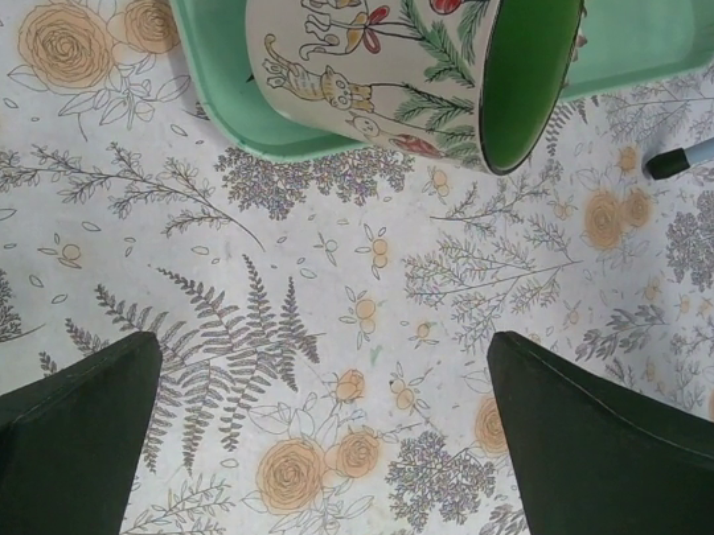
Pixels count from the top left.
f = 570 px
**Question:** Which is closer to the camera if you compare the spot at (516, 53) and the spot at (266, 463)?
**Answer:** spot at (516, 53)

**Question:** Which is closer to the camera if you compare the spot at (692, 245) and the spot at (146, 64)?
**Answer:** spot at (146, 64)

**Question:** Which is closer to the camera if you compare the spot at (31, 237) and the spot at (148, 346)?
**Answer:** spot at (148, 346)

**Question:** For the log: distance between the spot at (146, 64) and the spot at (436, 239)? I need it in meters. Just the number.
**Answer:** 0.190

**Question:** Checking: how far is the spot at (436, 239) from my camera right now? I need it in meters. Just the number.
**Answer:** 0.352

